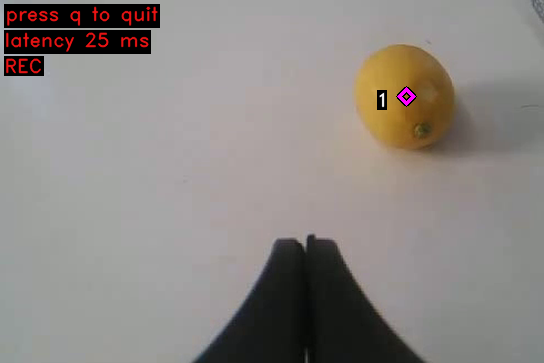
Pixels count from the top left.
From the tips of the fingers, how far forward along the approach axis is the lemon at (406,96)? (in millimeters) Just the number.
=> 170
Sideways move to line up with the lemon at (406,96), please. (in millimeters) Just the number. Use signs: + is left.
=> -55
